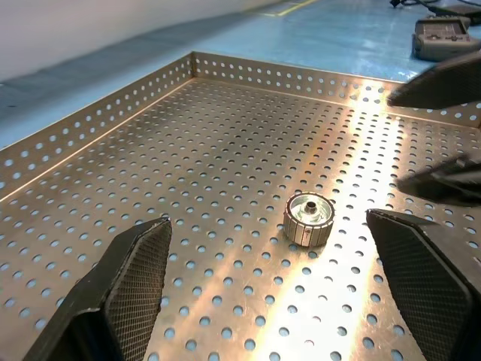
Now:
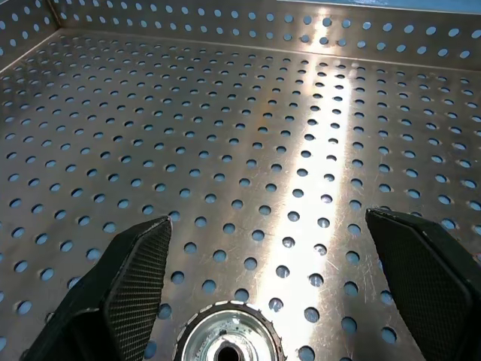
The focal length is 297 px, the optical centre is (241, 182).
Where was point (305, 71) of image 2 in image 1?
[356, 118]
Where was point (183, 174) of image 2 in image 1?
[274, 166]
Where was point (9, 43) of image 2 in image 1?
[158, 83]
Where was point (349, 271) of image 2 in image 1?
hidden
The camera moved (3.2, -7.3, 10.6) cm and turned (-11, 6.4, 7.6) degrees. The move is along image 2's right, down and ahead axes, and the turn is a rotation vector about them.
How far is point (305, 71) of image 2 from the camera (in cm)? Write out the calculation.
In image 1: (356, 118)
Lens distortion: small
With the camera's turn undone = (356, 118) rotated by (11, -6.4, -7.6) degrees = (312, 45)
Shift in y = 45 - 71 = -26 px
Pixels from centre = 45 - 182 = -137 px
Depth = (focal length * move down - pixels from centre * move ahead) / shift = (297 * (-7.3) - (-137) * 10.6) / (-26) = (-2168.1 - (-1452.2)) / (-26) = -715.9 / (-26) = 27.5 cm
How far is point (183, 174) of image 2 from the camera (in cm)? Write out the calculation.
In image 1: (274, 166)
Lens distortion: small
With the camera's turn undone = (274, 166) rotated by (11, -6.4, -7.6) degrees = (235, 106)
Shift in y = 106 - 174 = -68 px
Pixels from centre = 106 - 182 = -76 px
Depth = (focal length * move down - pixels from centre * move ahead) / shift = (297 * (-7.3) - (-76) * 10.6) / (-68) = (-2168.1 - (-805.6)) / (-68) = -1362.5 / (-68) = 20.0 cm
